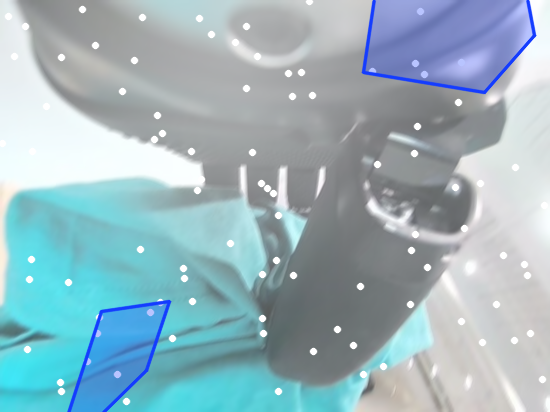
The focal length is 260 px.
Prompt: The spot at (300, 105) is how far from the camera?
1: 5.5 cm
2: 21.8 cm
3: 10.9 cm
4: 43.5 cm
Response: 1: 5.5 cm

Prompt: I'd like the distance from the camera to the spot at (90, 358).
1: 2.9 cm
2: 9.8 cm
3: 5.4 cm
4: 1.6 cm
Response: 2: 9.8 cm

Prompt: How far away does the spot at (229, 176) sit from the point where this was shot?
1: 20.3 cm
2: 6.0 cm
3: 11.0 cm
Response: 3: 11.0 cm

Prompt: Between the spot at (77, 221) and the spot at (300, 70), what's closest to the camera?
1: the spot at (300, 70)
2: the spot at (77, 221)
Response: 1: the spot at (300, 70)

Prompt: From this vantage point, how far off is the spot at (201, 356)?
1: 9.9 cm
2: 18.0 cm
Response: 1: 9.9 cm

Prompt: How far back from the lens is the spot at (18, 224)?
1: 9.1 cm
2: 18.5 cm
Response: 1: 9.1 cm

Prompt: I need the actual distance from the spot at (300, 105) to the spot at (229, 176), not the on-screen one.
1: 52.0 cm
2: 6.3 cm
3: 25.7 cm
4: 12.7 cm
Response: 2: 6.3 cm

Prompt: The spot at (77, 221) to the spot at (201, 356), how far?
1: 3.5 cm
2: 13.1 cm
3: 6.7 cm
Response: 3: 6.7 cm

